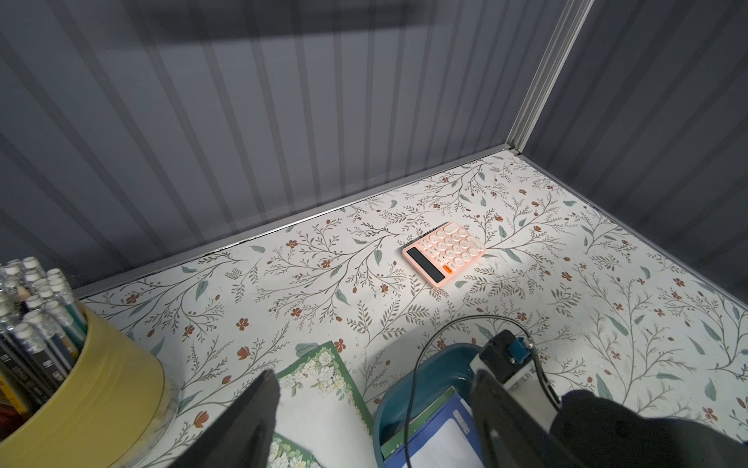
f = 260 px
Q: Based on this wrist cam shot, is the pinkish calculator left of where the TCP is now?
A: No
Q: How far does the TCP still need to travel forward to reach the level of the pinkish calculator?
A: 324 millimeters
